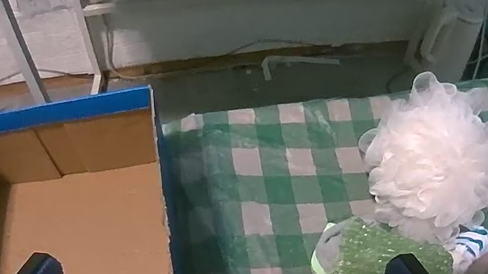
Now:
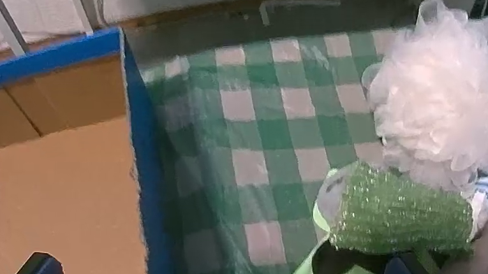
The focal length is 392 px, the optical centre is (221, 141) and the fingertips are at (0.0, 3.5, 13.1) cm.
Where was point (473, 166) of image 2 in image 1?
[455, 222]
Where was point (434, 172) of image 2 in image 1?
[420, 227]
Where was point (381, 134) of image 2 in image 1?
[374, 193]
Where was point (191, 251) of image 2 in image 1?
out of view
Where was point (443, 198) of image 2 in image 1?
[427, 250]
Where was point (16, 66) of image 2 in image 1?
[46, 111]
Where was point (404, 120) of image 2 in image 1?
[395, 182]
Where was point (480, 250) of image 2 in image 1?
out of view
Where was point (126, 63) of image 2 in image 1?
[155, 119]
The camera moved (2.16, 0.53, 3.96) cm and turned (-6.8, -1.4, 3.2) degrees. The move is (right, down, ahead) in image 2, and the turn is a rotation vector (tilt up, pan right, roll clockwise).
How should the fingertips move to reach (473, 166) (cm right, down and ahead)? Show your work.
Match in image 1: (455, 222)
Lens distortion: too large to triangulate
Depth by eye ~ 27.2 cm
Right of the camera ~ 20.6 cm
Down from the camera ~ 2.0 cm
From the fingertips = (right, down, depth) - fingertips = (20.6, 2.0, 27.2) - (0.0, 3.5, 13.1) = (20.6, -1.5, 14.1) cm
Between the fingers? no
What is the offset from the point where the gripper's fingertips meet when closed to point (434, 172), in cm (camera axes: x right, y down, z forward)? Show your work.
Match in image 1: (420, 227)
Lens distortion: too large to triangulate
Depth by eye ~ 29.2 cm
Right of the camera ~ 17.7 cm
Down from the camera ~ 2.5 cm
From the fingertips = (right, down, depth) - fingertips = (17.7, 2.5, 29.2) - (0.0, 3.5, 13.1) = (17.7, -1.0, 16.1) cm
Between the fingers? no
